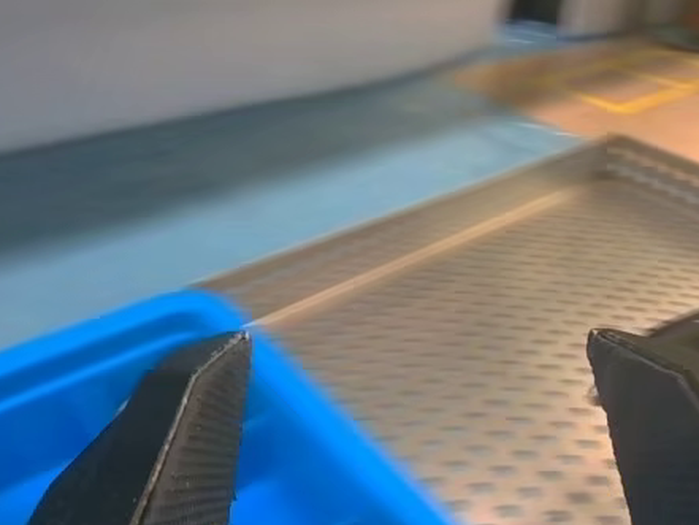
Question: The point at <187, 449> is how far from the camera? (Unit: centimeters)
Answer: 7.2 centimeters.

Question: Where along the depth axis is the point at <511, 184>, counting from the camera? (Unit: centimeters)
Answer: 47.2 centimeters.

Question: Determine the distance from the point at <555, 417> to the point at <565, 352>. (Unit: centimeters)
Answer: 5.2 centimeters.

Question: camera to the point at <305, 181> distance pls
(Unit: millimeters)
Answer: 506 millimeters.

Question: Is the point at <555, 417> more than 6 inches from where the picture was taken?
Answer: Yes.

